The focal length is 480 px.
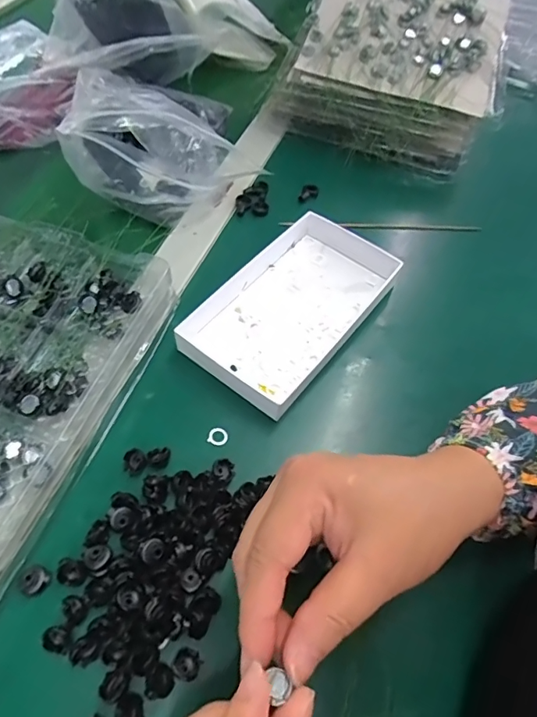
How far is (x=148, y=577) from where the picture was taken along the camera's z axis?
279 mm

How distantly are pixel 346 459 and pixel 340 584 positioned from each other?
50 mm

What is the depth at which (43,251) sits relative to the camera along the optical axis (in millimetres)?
393

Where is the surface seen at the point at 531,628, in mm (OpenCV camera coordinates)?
(141, 145, 258)

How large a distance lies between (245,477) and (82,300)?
180 mm

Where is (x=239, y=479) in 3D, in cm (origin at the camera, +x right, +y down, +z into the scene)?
(-2.0, 8.0, 32.1)

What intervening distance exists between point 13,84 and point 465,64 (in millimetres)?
497

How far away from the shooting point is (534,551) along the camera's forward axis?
0.261 metres

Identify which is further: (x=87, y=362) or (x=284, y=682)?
(x=87, y=362)

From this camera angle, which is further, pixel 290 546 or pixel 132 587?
pixel 132 587

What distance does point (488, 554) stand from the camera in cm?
26.9

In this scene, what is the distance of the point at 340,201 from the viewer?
0.549 meters

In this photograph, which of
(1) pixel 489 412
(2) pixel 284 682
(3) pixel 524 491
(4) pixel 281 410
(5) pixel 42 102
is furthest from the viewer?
(5) pixel 42 102

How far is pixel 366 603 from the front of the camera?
184 millimetres

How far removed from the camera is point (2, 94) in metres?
0.534

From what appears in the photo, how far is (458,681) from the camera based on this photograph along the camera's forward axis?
25.8cm

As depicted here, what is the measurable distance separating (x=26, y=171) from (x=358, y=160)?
0.360 m

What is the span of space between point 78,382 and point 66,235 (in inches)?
5.21

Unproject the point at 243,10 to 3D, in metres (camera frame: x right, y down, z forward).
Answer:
(-0.030, -0.430, 0.594)

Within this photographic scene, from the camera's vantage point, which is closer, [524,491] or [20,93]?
[524,491]

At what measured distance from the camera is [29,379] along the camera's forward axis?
0.322m

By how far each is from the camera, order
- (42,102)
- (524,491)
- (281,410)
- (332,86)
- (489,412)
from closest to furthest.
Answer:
(524,491)
(489,412)
(281,410)
(332,86)
(42,102)

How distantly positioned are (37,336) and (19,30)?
0.483 meters
